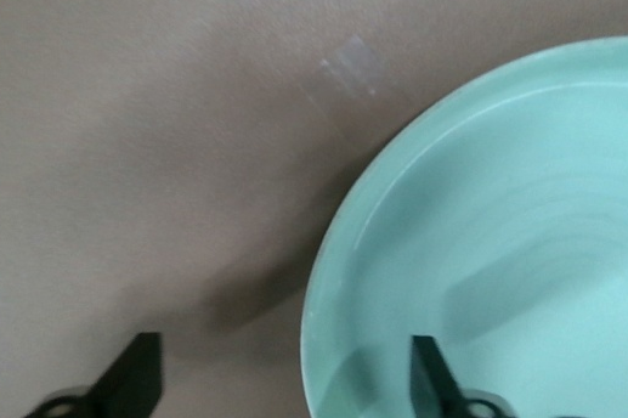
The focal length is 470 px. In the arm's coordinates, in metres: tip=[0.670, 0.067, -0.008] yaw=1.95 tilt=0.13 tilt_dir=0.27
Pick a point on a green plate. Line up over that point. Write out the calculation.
Green plate: at (521, 230)
Spot straight below the gripper: (286, 349)
Error right in the image ≈ 0.076 m
Error up in the image ≈ 0.045 m
Image right, in the arm's axes = (cos(yaw), sin(yaw)) = (cos(1.95), sin(1.95)) = (-0.370, 0.929)
Image up, in the arm's axes = (-sin(yaw), cos(yaw)) = (-0.929, -0.370)
Move = error right * image right + error up * image up = 0.076 * (-0.370, 0.929) + 0.045 * (-0.929, -0.370) = (-0.070, 0.054) m
New position = tip + move = (0.670, 0.067) + (-0.070, 0.054) = (0.600, 0.121) m
Length of the move = sqrt((-0.070)^2 + 0.054^2) = 0.088 m
Already lined up (within 0.02 m)? 0.088 >= 0.02, so no
